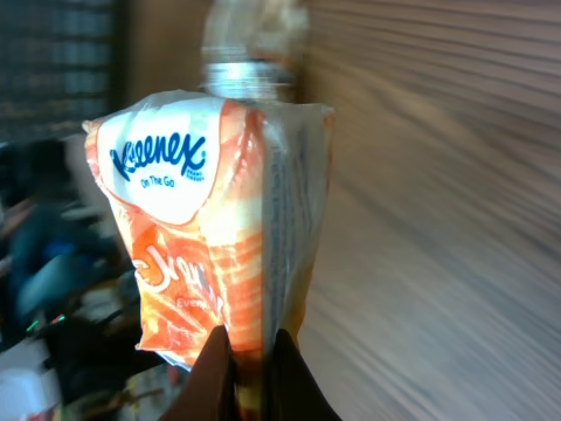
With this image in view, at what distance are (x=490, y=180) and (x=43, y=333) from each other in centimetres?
43.7

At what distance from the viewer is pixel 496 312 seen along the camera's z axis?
21.6 cm

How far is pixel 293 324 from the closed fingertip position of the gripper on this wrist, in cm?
1.1

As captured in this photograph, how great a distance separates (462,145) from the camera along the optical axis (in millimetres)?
219

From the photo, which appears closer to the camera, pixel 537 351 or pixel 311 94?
pixel 537 351

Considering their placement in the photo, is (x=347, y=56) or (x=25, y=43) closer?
(x=347, y=56)

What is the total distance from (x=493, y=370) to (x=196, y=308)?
7.79 inches

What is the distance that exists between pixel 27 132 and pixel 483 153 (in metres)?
0.526

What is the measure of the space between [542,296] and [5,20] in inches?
21.50

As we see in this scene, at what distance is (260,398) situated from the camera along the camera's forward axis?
0.258 ft

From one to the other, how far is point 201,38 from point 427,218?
0.302 m

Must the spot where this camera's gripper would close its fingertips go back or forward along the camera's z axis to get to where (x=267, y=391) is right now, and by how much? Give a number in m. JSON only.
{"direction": "back", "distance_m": 0.017}

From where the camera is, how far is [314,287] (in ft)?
1.048

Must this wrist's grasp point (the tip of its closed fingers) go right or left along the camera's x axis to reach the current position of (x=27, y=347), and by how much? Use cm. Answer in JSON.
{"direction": "left", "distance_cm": 25.5}

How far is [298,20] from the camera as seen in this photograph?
296mm

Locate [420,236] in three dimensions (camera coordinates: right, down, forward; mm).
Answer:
(88, 17, 245)

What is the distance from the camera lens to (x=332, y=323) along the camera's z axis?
30.8 cm

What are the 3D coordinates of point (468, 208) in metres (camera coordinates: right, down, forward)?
(0.107, -0.001, 0.221)

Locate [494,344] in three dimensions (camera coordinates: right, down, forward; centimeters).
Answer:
(12.1, 7.6, 21.9)

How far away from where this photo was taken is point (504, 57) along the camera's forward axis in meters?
0.198

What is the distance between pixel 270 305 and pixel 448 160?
0.183m

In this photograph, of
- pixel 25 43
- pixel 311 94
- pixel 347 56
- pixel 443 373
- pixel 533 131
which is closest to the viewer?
pixel 533 131

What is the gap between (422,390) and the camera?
0.256 meters

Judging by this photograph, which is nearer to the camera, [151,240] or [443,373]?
[151,240]

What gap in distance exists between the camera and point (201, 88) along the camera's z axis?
410 millimetres

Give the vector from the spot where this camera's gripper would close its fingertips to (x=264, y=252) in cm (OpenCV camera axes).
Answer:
(0.2, -2.6, -1.9)

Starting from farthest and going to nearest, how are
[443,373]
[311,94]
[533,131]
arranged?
[311,94], [443,373], [533,131]
